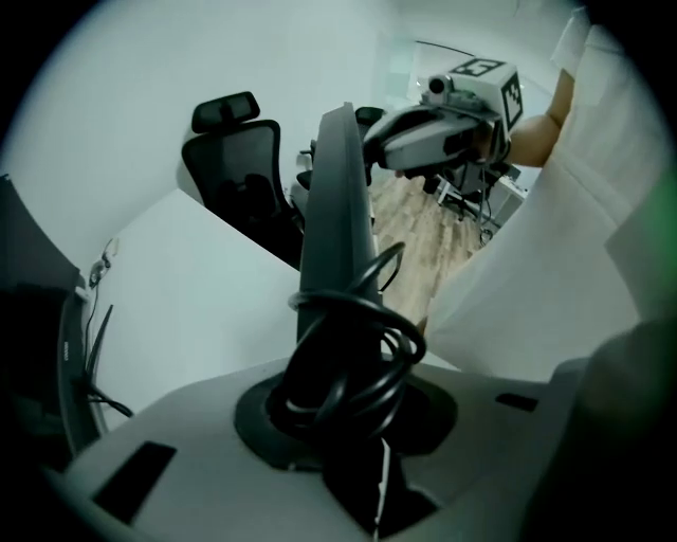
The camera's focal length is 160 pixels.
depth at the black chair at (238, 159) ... 64.9 centimetres
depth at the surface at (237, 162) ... 65.6 centimetres
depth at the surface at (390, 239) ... 147.4 centimetres
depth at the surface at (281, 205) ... 89.6 centimetres
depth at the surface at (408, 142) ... 10.2 centimetres
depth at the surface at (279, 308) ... 25.9 centimetres
